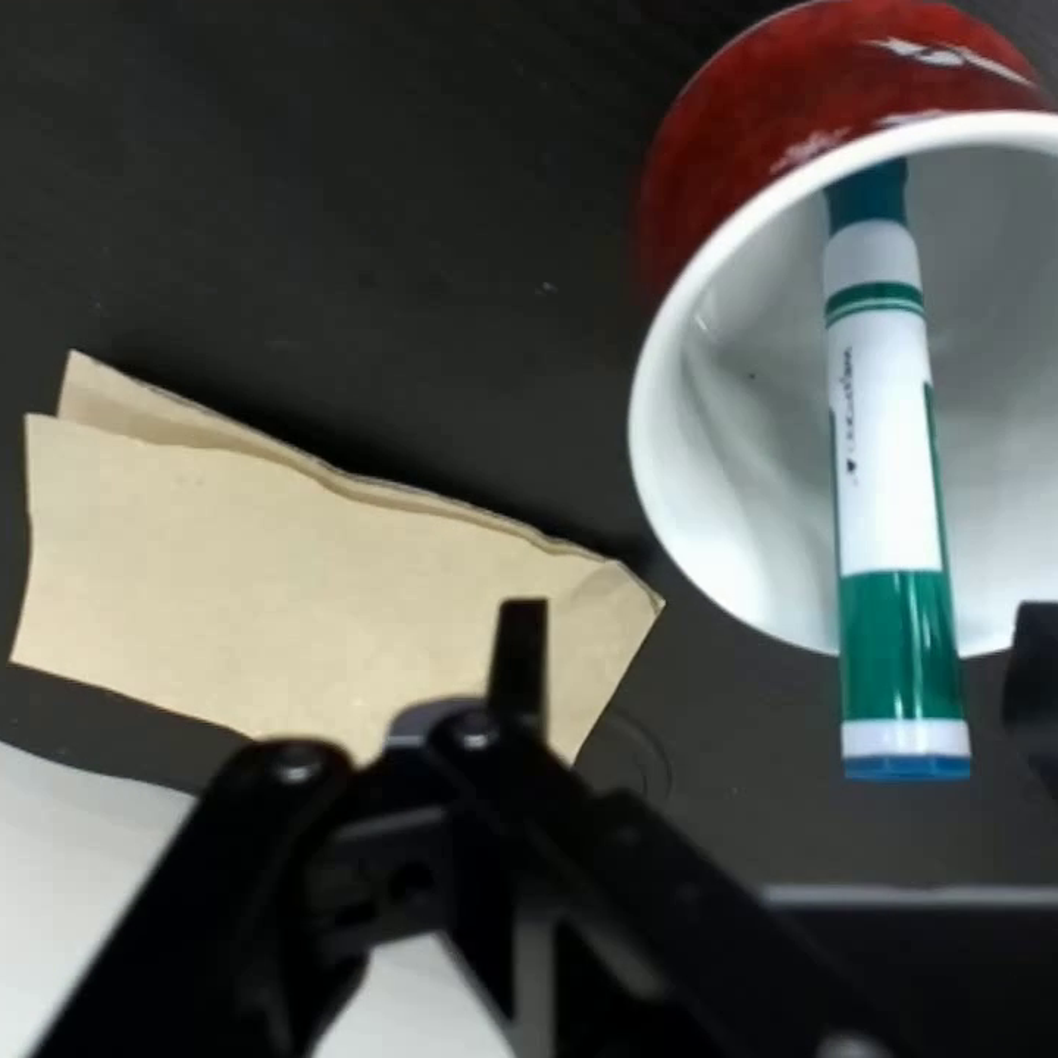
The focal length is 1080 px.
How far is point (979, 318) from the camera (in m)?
0.235
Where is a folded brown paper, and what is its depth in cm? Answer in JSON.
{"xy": [290, 575], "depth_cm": 29.2}
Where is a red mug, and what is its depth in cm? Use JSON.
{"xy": [826, 94], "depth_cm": 16.2}
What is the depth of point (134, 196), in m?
0.238
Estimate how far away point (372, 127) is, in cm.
22.8
